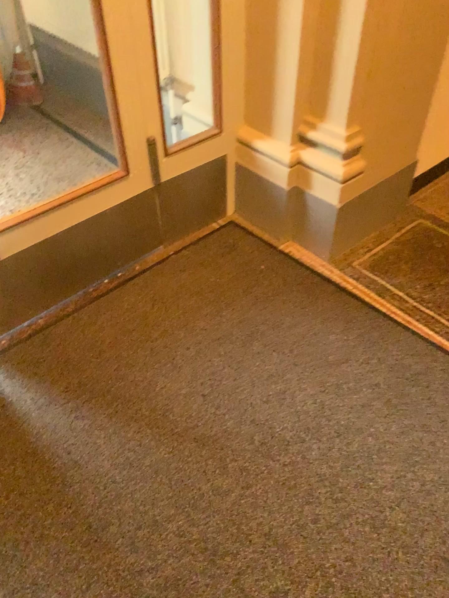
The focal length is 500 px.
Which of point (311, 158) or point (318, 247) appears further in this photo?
point (318, 247)

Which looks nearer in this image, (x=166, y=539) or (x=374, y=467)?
(x=166, y=539)

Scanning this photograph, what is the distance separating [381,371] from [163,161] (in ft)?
3.74

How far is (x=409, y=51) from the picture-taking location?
1.76m

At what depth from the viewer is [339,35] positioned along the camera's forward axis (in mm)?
1635

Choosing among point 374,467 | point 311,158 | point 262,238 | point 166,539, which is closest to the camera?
point 166,539

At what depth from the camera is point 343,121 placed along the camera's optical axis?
1794 millimetres

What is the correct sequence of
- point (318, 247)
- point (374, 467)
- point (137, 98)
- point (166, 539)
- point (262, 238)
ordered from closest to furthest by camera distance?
point (166, 539)
point (374, 467)
point (137, 98)
point (318, 247)
point (262, 238)

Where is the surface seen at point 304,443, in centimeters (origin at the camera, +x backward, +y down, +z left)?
(-151, 46, -24)

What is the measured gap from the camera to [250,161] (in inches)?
82.5

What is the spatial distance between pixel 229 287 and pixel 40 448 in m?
0.92

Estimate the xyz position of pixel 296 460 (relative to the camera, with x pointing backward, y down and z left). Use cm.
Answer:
(-147, 50, -22)

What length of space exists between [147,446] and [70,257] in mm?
789

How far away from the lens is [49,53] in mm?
3285

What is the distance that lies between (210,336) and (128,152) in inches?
29.2

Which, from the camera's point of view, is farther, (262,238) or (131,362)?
(262,238)

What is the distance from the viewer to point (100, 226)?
1898 mm

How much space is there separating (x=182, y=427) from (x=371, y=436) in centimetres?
58

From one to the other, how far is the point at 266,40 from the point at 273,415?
4.36 ft

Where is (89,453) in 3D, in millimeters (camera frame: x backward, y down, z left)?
(-1493, 483, 404)

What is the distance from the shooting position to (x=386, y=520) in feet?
4.38

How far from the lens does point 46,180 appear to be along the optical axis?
2670 millimetres

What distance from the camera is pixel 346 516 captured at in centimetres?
135
